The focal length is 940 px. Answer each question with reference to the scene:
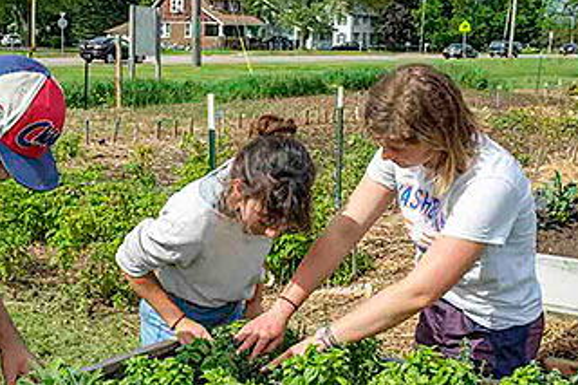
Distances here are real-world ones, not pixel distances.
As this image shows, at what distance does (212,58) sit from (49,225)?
37623 millimetres

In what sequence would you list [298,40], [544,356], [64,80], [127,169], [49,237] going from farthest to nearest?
1. [298,40]
2. [64,80]
3. [127,169]
4. [49,237]
5. [544,356]

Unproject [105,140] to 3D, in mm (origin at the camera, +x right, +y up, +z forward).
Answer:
(-2658, 763, 13458)

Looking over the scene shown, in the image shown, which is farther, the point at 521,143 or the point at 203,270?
the point at 521,143

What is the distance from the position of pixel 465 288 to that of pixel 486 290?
7 centimetres

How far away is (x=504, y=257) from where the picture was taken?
291 centimetres

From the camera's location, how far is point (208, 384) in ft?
7.80

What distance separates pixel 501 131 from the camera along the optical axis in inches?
643

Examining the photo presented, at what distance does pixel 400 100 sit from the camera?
107 inches

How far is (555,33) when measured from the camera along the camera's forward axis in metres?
71.2

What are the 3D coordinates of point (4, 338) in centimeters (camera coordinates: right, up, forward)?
(-80, -41, 256)

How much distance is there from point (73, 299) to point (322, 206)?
1965 millimetres

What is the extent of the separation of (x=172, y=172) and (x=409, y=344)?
5.69 metres

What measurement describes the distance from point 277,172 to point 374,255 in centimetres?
505

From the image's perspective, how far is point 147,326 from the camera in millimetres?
3274

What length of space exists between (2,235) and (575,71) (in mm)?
33687

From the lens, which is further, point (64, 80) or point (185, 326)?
point (64, 80)

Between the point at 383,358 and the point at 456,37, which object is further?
the point at 456,37

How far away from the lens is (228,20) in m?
60.4

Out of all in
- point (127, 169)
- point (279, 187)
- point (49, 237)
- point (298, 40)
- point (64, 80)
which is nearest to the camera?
point (279, 187)

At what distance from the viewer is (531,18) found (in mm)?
78181

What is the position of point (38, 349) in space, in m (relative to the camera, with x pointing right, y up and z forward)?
(-1.44, -0.91, 5.28)

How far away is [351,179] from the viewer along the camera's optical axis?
32.3 ft
